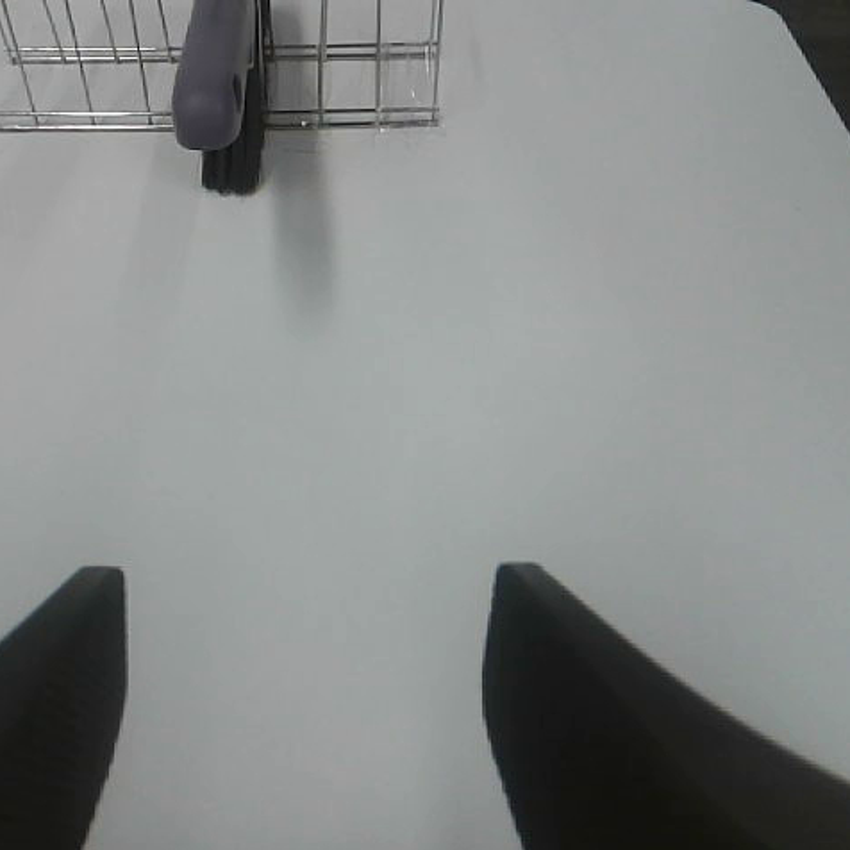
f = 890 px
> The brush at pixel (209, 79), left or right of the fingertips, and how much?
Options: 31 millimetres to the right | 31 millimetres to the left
31 millimetres to the left
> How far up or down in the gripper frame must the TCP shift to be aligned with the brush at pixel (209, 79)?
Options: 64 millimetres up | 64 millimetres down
64 millimetres up
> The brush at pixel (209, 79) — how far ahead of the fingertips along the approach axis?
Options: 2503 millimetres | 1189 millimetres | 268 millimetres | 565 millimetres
268 millimetres
